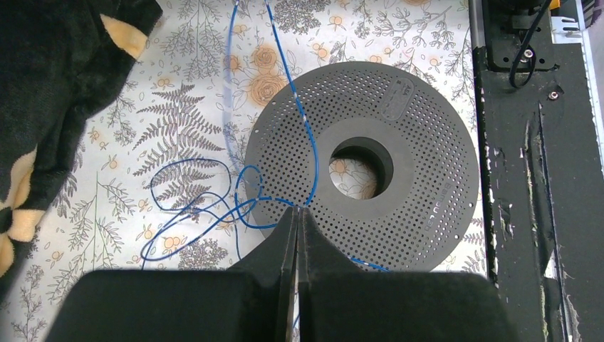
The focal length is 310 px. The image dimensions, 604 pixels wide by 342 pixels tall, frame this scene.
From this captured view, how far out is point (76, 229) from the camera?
319mm

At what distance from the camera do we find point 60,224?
32.0cm

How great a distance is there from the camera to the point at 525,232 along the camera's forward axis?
1.023ft

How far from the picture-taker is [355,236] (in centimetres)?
24.9

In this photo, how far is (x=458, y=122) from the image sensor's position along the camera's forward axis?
0.878 feet

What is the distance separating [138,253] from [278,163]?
7.14 inches

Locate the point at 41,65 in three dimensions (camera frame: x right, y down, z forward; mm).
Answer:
(-240, -100, 278)

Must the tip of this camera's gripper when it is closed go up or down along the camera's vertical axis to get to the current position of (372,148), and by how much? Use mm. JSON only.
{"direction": "up", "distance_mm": 43}

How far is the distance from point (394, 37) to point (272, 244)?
1.123 ft

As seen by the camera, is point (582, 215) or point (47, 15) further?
point (582, 215)

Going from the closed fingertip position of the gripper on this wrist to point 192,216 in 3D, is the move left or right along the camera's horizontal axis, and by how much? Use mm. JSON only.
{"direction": "left", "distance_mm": 114}

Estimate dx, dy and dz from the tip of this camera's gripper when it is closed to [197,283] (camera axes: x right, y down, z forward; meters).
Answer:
(-0.009, -0.007, -0.116)

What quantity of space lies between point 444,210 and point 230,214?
0.673 feet

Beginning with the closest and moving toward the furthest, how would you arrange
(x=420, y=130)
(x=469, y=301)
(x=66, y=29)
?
(x=469, y=301) → (x=420, y=130) → (x=66, y=29)

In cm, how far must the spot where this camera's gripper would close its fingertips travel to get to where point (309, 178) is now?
11.1

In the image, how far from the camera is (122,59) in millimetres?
342

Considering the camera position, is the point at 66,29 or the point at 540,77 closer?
the point at 66,29

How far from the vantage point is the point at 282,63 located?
0.355 m

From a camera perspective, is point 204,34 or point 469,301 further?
point 204,34

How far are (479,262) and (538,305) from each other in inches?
2.61

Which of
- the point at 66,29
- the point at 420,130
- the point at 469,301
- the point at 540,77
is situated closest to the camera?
the point at 469,301

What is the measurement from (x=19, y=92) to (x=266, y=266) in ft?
1.029

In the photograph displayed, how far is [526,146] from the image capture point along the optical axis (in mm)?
331

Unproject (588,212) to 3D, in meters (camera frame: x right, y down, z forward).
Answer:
(0.293, 0.040, 0.312)

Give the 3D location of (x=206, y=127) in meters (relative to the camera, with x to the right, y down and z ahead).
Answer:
(-0.108, -0.052, 0.340)

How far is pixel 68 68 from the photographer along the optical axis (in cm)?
30.8

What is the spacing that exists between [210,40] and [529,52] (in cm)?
36.5
